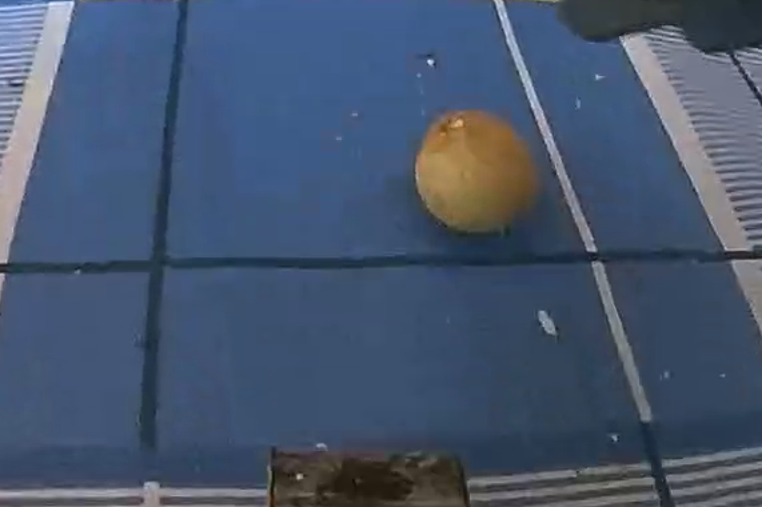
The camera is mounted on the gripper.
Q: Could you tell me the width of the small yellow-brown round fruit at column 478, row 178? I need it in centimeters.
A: Approx. 2.7 cm.
